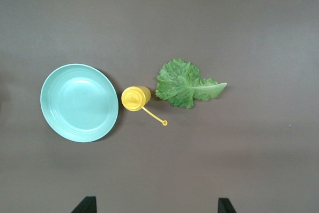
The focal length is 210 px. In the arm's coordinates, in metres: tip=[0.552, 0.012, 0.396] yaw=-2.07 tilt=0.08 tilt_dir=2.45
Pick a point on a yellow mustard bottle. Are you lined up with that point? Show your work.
Yellow mustard bottle: at (135, 98)
Going straight down, the gripper lands at: (169, 121)
Offset right in the picture: about -0.062 m
Offset up in the picture: about 0.069 m
Picture right, in the arm's axes = (cos(yaw), sin(yaw)) = (cos(-2.07), sin(-2.07)) = (-0.479, -0.878)
Picture up, in the arm's axes = (-sin(yaw), cos(yaw)) = (0.878, -0.479)
Move = offset right * picture right + offset up * picture up = -0.062 * (-0.479, -0.878) + 0.069 * (0.878, -0.479) = (0.090, 0.021) m
New position = tip + move = (0.552, 0.012) + (0.090, 0.021) = (0.642, 0.033) m
Distance to move = sqrt(0.090^2 + 0.021^2) = 0.092 m
Lined up (within 0.02 m)? 0.092 >= 0.02, so no
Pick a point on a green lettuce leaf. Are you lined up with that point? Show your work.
Green lettuce leaf: at (184, 86)
Going straight down, the gripper lands at: (169, 121)
Offset right in the picture: about 0.039 m
Offset up in the picture: about 0.092 m
Picture right, in the arm's axes = (cos(yaw), sin(yaw)) = (cos(-2.07), sin(-2.07)) = (-0.479, -0.878)
Picture up, in the arm's axes = (-sin(yaw), cos(yaw)) = (0.878, -0.479)
Move = offset right * picture right + offset up * picture up = 0.039 * (-0.479, -0.878) + 0.092 * (0.878, -0.479) = (0.062, -0.078) m
New position = tip + move = (0.552, 0.012) + (0.062, -0.078) = (0.614, -0.066) m
Distance to move = sqrt(0.062^2 + (-0.078)^2) = 0.100 m
Lined up (within 0.02 m)? 0.100 >= 0.02, so no
